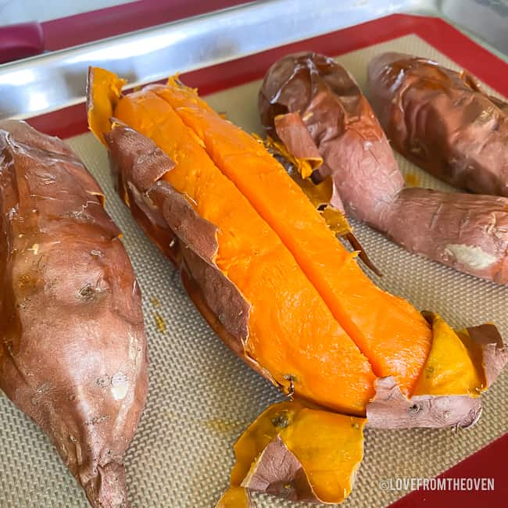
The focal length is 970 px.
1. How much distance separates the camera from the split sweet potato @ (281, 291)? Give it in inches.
Its depth is about 12.8in.
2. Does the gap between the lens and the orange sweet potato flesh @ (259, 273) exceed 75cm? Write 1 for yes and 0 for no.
0
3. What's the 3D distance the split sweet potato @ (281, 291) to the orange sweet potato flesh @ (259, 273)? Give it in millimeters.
Best guess: 10mm.
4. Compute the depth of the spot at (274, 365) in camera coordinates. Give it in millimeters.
That's 326mm.
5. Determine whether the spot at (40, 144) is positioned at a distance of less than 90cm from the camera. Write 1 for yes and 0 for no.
1
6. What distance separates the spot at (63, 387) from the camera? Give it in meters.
0.309m from the camera.
